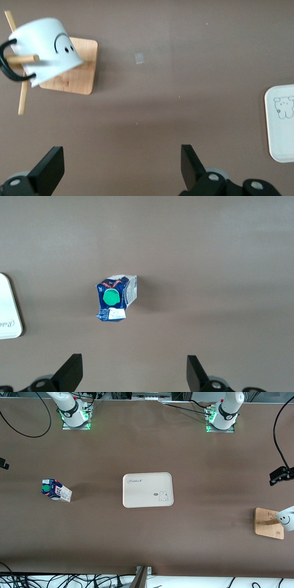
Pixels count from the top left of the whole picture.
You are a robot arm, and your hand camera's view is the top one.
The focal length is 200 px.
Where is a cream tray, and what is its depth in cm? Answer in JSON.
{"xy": [270, 119], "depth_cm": 56.2}
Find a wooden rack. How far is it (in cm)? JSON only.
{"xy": [78, 78], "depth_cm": 57.5}
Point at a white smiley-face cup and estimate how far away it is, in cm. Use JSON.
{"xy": [45, 47], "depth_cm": 30.5}
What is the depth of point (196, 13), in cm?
56.4
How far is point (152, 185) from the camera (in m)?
0.587
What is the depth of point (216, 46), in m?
0.565
